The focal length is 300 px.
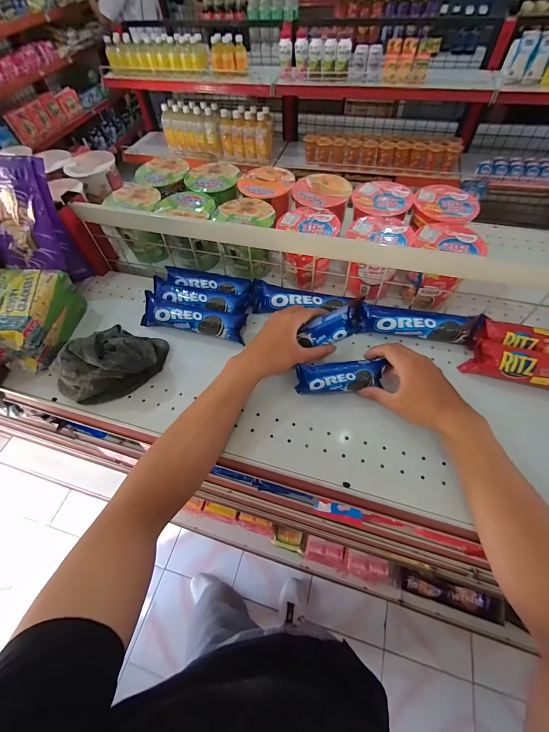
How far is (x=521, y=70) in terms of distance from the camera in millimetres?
1085

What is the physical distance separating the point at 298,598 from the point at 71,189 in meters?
1.450

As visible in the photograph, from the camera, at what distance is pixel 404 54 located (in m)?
1.136

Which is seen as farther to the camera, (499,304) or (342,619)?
(342,619)

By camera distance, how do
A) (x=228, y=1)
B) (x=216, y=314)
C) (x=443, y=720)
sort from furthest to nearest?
(x=228, y=1), (x=443, y=720), (x=216, y=314)

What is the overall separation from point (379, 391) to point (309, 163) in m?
1.529

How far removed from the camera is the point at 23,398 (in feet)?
1.691

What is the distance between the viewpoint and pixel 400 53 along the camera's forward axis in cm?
113.6

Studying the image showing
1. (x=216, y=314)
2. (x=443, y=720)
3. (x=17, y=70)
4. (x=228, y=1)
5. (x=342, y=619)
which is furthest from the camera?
(x=17, y=70)

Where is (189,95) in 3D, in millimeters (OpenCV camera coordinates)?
(-428, -1378, 1552)

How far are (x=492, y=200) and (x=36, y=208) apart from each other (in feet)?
6.615

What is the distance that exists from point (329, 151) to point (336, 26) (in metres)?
0.568

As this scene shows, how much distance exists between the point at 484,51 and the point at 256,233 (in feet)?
5.516

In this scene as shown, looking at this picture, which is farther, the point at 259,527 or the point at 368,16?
the point at 368,16

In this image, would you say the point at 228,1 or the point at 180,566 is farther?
the point at 228,1

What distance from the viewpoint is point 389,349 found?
0.395 m

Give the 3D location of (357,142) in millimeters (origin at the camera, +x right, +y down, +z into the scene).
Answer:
(376, -1005, 1359)

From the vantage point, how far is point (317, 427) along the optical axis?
42.4cm

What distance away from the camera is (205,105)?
1.434m

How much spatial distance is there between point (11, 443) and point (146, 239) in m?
1.328

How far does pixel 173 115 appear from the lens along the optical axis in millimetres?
1472

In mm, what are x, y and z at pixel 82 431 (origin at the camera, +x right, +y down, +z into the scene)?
(-416, 143, 658)

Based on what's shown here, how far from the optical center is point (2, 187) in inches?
19.44
